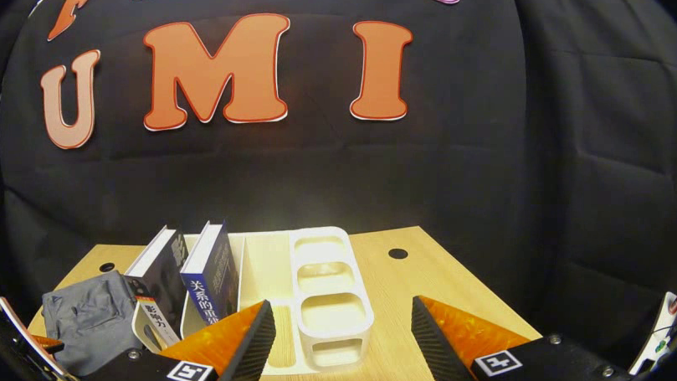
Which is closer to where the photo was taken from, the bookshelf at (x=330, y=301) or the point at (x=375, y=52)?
The bookshelf at (x=330, y=301) is in front.

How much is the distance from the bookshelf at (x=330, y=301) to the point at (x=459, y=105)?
I get 0.745m.

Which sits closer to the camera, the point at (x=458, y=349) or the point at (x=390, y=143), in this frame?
Going with the point at (x=458, y=349).

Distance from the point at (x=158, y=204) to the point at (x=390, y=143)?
roughly 0.687m

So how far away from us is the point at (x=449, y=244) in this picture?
The camera is 0.948m from the point at (x=449, y=244).

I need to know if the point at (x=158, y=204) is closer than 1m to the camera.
yes

